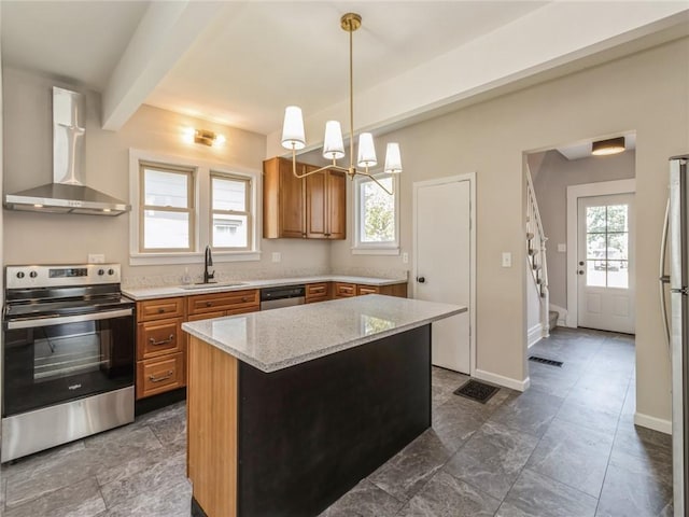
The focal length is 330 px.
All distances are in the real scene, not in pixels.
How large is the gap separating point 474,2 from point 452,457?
2.85m

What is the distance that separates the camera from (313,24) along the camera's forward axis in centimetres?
224

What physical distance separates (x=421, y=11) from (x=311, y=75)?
3.64 ft

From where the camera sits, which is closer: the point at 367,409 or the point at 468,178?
the point at 367,409

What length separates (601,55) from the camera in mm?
2371

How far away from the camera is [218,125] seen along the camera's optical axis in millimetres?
3955

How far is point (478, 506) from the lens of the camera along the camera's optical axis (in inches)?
67.9

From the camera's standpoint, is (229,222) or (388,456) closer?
(388,456)

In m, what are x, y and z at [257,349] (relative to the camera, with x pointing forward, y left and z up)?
(1.32, 0.34, -0.36)

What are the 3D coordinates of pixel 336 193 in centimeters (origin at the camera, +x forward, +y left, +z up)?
(471, 11, 92)

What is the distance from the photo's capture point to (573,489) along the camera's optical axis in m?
1.83

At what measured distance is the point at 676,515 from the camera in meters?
1.56

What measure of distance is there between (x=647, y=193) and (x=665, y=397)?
1438mm

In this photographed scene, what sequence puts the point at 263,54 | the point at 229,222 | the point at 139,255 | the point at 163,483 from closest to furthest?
the point at 163,483, the point at 263,54, the point at 139,255, the point at 229,222

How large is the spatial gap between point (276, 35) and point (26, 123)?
221cm

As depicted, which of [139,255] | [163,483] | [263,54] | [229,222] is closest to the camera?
[163,483]

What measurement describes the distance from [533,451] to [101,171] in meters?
4.18

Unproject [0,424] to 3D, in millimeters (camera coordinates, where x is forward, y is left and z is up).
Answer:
(2088, 2156, -1043)

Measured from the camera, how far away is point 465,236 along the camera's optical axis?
11.3 feet

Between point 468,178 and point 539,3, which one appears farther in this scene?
point 468,178

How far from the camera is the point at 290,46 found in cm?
249

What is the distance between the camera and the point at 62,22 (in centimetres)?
221

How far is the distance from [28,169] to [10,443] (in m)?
2.05
